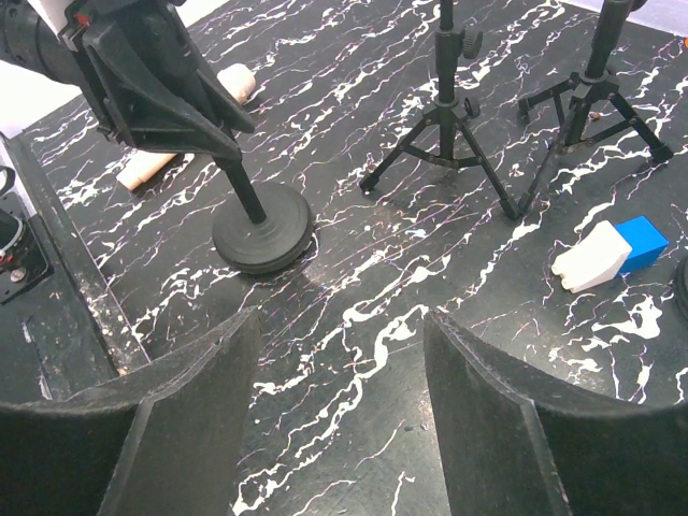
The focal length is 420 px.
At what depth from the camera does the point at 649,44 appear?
50.4cm

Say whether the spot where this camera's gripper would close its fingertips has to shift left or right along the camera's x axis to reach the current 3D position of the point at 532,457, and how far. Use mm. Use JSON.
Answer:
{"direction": "right", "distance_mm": 30}

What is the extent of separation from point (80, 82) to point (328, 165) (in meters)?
0.282

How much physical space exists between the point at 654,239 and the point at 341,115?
37.6 cm

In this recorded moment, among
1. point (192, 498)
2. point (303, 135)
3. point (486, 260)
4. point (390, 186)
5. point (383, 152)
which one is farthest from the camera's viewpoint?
point (303, 135)

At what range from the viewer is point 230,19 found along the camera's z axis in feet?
2.463

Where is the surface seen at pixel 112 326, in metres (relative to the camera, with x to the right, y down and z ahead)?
(-0.253, 0.070, 0.457)

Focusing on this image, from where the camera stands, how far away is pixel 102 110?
292 millimetres

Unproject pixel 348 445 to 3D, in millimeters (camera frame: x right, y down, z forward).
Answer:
(3, 149, 341)

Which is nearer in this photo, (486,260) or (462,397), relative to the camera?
(462,397)

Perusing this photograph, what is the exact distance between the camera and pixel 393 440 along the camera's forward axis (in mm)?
335

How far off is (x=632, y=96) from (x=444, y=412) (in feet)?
1.688

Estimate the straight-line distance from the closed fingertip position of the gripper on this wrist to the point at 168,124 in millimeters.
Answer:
235

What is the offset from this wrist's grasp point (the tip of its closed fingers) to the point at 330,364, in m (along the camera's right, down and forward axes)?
(-0.011, 0.072, 0.230)

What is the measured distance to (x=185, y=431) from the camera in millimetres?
81

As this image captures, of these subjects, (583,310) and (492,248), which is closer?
(583,310)

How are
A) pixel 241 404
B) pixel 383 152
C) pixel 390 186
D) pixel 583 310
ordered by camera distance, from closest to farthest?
pixel 241 404 < pixel 583 310 < pixel 390 186 < pixel 383 152

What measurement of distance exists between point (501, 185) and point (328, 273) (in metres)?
0.189

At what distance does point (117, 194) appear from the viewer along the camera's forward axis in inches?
22.26

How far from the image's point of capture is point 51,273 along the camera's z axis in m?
0.516

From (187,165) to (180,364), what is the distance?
1.731ft

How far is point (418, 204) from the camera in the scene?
0.452 meters

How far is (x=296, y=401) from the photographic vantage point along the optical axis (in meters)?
0.368

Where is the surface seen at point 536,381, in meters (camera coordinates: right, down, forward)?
(0.038, 0.023, 0.083)

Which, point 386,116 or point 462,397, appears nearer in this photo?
point 462,397

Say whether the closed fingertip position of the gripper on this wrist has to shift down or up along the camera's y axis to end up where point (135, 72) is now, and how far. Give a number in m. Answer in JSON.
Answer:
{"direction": "up", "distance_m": 0.141}

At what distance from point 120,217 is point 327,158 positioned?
27.7cm
